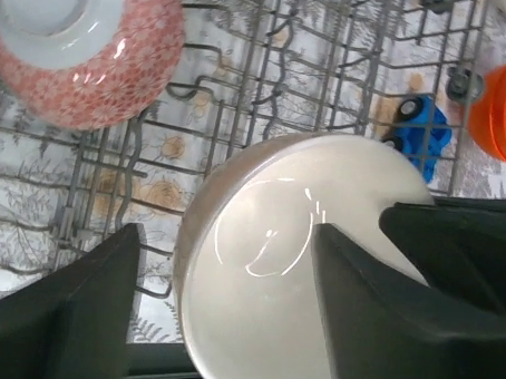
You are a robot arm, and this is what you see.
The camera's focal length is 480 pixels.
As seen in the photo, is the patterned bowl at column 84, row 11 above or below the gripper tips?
above
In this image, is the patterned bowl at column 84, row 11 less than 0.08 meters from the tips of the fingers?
no
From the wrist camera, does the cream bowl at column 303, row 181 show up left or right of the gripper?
right
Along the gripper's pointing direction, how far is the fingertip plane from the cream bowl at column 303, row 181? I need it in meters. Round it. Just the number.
0.06
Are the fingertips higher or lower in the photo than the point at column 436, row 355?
higher
